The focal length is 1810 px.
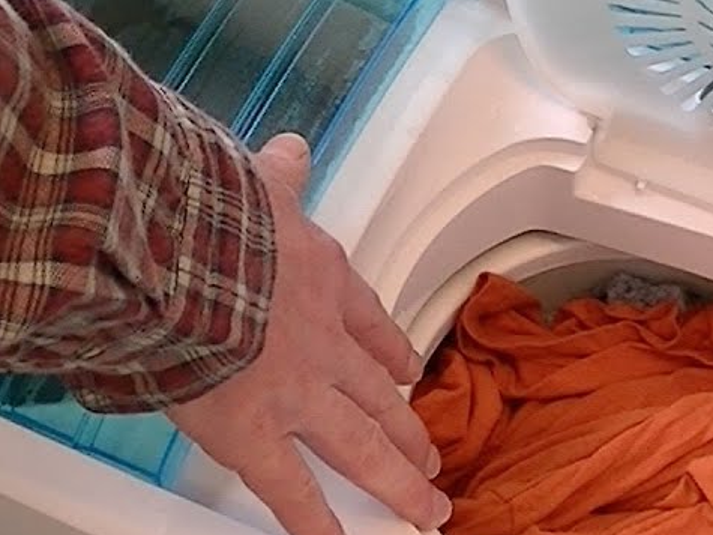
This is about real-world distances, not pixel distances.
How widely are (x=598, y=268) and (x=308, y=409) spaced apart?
297mm

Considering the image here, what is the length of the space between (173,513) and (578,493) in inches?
8.0

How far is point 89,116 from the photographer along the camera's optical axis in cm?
56

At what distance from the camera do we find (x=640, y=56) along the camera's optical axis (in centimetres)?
79

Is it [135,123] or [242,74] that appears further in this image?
[242,74]

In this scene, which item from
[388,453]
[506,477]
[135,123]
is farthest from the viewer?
[506,477]

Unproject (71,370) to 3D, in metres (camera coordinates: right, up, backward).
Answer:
(-0.10, -0.04, -0.63)

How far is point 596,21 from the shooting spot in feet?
2.57

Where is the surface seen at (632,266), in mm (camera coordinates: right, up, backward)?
(138, 0, -908)

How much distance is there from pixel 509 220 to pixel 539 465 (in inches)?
4.7

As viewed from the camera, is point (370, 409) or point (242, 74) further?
point (242, 74)

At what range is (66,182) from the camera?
55cm

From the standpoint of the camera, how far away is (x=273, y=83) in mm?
822

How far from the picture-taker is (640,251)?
2.84 ft

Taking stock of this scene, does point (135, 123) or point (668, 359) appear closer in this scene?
point (135, 123)

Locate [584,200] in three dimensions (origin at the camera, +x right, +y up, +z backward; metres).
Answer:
(0.11, 0.03, -0.84)

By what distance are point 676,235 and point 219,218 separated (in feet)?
0.98

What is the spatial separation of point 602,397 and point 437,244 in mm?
108

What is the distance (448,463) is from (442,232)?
109 mm

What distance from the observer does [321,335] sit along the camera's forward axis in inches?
26.0

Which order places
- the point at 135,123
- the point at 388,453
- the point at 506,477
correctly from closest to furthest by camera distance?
the point at 135,123, the point at 388,453, the point at 506,477

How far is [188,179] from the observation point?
60 centimetres

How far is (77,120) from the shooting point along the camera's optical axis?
558mm
